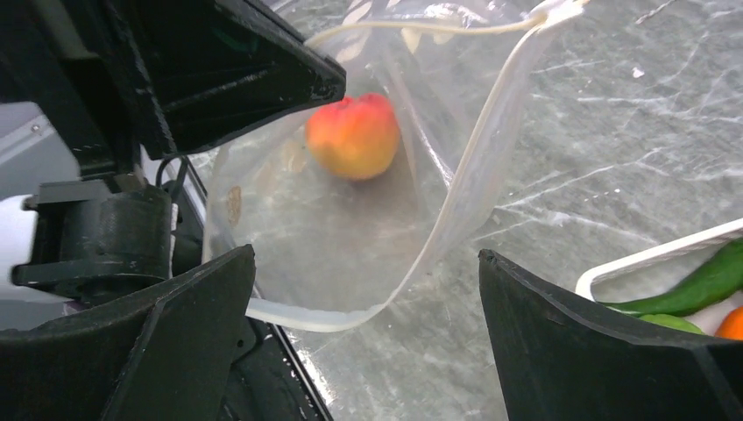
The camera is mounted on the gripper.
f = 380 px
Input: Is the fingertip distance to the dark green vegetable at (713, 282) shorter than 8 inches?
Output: No
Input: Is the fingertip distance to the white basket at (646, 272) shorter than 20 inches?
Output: Yes
